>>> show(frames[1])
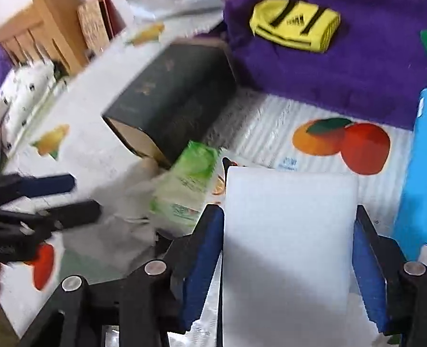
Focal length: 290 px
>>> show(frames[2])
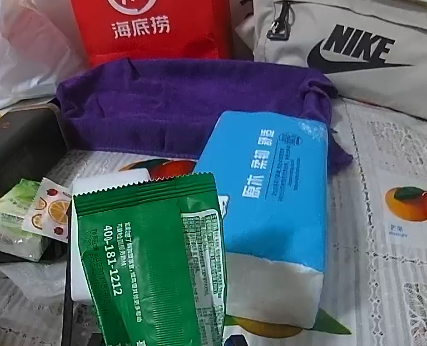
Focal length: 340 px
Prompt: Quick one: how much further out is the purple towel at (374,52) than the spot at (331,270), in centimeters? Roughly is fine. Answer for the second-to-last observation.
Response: 16 centimetres

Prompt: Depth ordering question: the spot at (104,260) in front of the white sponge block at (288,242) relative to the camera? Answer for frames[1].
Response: no

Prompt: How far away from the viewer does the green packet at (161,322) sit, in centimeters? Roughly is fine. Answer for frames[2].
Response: 10 centimetres

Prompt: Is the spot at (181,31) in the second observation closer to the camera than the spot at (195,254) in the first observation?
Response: no

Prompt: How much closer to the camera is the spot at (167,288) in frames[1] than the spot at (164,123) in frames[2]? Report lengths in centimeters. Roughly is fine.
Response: 24 centimetres

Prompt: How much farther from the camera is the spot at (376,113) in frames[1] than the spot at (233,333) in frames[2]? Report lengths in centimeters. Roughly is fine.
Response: 4 centimetres

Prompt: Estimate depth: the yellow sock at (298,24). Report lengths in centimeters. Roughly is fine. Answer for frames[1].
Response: 30 centimetres

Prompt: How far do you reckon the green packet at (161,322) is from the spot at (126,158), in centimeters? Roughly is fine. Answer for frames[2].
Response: 26 centimetres

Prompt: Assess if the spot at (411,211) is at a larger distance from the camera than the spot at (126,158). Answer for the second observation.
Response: no

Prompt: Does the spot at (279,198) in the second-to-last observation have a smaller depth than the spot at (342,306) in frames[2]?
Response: yes

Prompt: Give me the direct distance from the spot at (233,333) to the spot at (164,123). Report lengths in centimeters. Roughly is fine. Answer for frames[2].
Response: 21 centimetres

